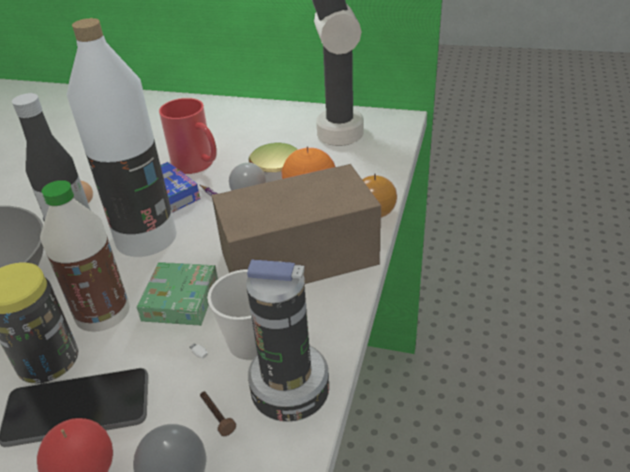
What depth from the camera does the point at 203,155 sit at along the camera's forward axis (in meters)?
1.01

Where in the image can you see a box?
(177, 293)

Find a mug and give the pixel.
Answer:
(187, 135)

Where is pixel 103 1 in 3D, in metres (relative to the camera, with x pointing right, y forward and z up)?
(-0.399, 1.177, 0.443)

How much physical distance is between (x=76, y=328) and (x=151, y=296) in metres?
0.10

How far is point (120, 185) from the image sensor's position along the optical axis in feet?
2.59

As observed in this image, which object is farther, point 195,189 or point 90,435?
point 195,189

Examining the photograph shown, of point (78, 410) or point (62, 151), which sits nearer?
point (78, 410)

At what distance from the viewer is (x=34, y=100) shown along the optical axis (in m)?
0.74

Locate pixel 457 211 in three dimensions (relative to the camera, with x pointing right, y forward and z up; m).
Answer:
(0.454, 2.006, 0.079)

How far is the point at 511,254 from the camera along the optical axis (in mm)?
1833

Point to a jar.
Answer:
(28, 322)

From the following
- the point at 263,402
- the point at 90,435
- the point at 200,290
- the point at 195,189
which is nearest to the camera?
the point at 90,435

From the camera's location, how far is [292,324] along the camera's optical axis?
0.57 m

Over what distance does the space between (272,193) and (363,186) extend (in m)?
0.12

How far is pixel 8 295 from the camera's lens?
62.8cm

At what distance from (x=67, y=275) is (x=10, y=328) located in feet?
0.29

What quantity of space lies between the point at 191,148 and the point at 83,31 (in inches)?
12.57

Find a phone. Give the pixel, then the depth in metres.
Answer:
[75,400], 0.670 metres

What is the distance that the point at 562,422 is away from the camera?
4.566ft

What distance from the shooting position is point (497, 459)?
1.33 metres
